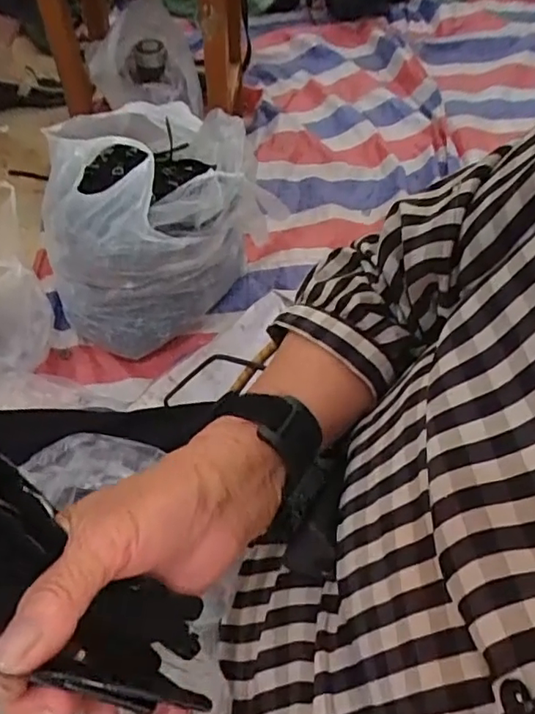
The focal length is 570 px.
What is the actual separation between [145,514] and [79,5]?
125.5 centimetres

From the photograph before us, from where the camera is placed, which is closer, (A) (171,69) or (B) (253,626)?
(B) (253,626)

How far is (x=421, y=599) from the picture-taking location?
0.23m

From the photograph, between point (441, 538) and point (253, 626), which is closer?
point (441, 538)

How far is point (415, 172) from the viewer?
1101 millimetres

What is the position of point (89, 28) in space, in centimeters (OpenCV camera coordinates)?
(-38.7, -71.2, 123.0)

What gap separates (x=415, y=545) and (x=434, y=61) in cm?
127.8

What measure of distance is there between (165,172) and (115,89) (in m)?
0.34

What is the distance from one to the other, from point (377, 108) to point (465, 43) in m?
0.28

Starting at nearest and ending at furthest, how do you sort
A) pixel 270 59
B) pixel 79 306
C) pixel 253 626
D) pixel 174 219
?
1. pixel 253 626
2. pixel 174 219
3. pixel 79 306
4. pixel 270 59

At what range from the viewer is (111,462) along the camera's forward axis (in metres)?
0.33

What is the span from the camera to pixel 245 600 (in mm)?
319

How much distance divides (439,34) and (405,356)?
123.1 centimetres

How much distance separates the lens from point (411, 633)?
225mm

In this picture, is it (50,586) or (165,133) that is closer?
(50,586)

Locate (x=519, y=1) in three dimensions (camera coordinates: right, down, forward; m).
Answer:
(0.613, -0.862, 1.376)

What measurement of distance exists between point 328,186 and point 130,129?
385 millimetres

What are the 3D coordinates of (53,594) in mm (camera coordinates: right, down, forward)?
(-78, 86, 205)

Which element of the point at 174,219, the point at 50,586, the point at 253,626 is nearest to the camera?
the point at 50,586

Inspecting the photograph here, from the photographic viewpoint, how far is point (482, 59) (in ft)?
4.25

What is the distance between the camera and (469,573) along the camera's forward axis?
0.20 m

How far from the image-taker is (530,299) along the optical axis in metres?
0.22

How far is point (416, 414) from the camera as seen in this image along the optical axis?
0.27 meters
